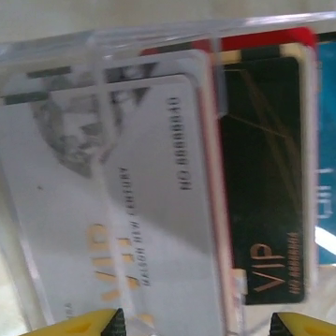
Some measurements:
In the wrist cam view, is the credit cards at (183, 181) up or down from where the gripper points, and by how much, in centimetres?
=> 3.1 cm up
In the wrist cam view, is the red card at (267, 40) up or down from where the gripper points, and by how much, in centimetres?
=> 6.5 cm up
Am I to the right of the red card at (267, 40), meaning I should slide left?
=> No
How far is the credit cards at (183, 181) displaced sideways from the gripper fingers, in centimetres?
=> 0.4 cm to the left
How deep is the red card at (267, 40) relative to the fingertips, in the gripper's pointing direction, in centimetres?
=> 4.6 cm
